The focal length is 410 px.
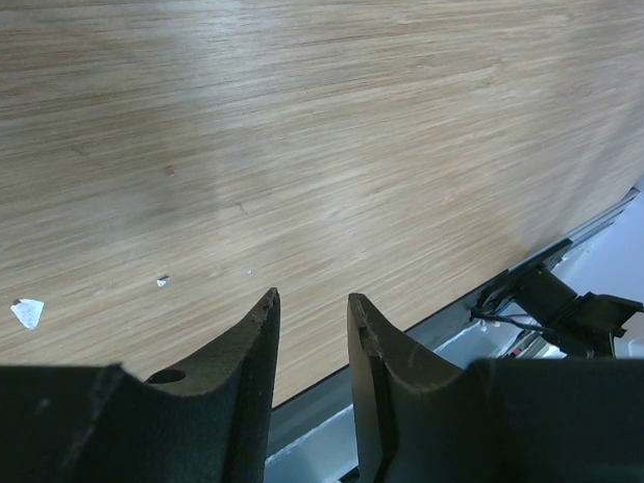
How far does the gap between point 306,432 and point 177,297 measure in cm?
32.7

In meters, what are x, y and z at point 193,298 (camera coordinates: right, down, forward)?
(-0.060, 0.027, 0.192)

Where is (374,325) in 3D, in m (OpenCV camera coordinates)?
(0.014, 0.022, 0.105)

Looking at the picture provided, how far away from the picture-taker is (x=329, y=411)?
0.444 meters

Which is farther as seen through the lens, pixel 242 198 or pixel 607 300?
pixel 607 300

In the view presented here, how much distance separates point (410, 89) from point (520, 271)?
1.387ft

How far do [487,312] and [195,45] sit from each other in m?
0.511

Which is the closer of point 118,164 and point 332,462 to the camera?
point 118,164

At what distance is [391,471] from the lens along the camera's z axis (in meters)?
0.069

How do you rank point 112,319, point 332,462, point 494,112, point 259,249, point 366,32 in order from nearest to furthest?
point 366,32 → point 112,319 → point 259,249 → point 494,112 → point 332,462

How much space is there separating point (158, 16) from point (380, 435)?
0.114 m

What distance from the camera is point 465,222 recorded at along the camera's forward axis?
1.072 feet

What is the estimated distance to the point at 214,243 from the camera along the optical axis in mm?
176

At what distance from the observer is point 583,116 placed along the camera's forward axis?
1.065ft

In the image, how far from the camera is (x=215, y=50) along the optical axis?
0.402ft

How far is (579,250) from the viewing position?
0.699m

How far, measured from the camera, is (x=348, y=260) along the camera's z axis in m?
0.256

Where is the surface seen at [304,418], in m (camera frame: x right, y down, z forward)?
(-0.018, 0.182, 0.416)

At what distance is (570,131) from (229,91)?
0.307 metres

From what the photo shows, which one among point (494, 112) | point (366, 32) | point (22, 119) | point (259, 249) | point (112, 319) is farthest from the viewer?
point (494, 112)

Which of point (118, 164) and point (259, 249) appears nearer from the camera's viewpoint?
point (118, 164)

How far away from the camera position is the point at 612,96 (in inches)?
13.05

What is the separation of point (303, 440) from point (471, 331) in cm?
29.0
